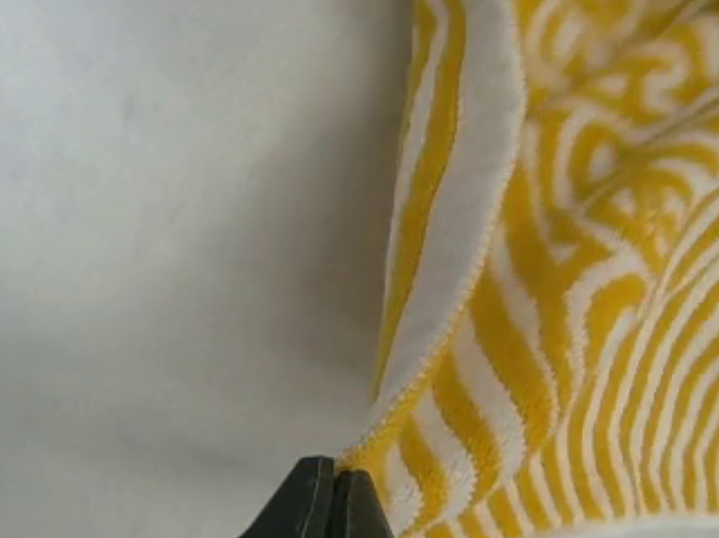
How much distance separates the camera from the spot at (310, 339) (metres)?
0.269 m
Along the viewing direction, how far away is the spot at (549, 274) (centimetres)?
25.9 cm
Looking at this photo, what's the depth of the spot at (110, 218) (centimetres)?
24.1 cm
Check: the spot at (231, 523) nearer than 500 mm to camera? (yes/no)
Yes
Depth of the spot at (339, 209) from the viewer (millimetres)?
269 mm
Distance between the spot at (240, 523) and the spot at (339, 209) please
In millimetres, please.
101 mm
